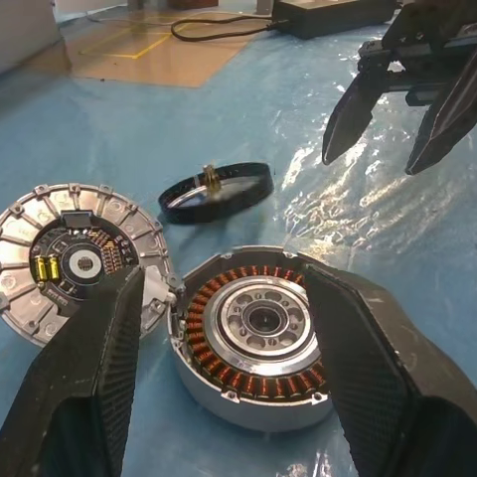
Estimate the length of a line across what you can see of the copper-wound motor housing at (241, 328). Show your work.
True size ~ 9.3 cm
Edge pixels: (227, 254), (262, 430)
Size in pixels = sqrt((262 - 227)**2 + (430 - 254)**2) = 179 px
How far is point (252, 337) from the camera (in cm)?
18.7
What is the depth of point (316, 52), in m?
0.611
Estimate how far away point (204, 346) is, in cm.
18.5
